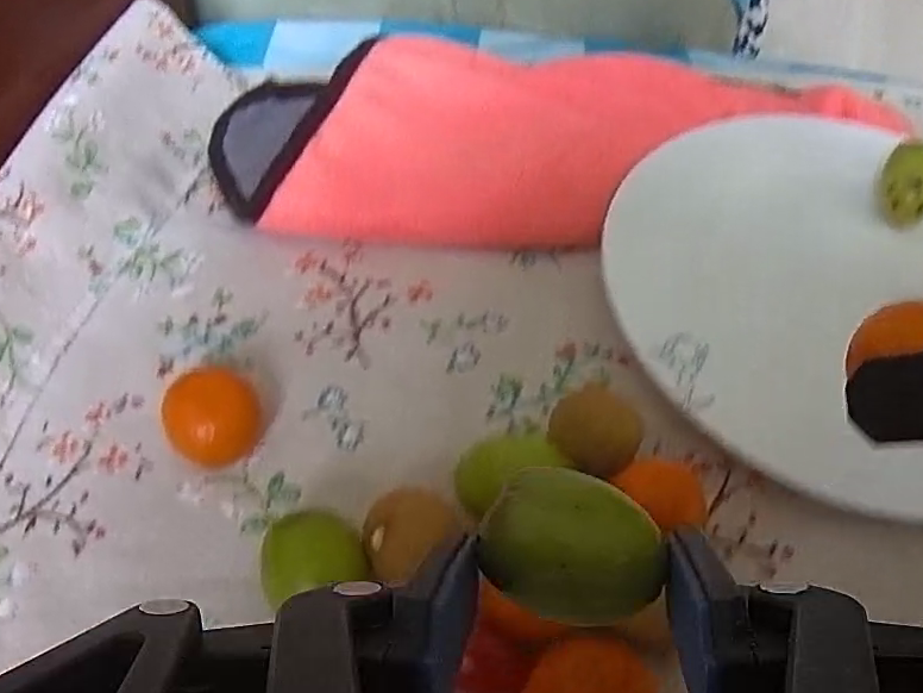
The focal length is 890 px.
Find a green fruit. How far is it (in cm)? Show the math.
Position in the image: (570, 543)
Endpoints: (494, 500), (653, 602)
Size in pixels = sqrt((653 - 494)^2 + (602 - 500)^2) = 189 px
Actual size ≈ 3.2 cm
Distance from the camera = focal length * actual size / size in pixels = 890 * 3.2 / 189 = 15.1 cm
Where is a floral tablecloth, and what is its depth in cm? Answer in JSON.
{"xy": [19, 372], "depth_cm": 27.1}
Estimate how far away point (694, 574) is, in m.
0.123
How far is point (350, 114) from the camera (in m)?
0.327
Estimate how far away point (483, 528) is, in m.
0.151
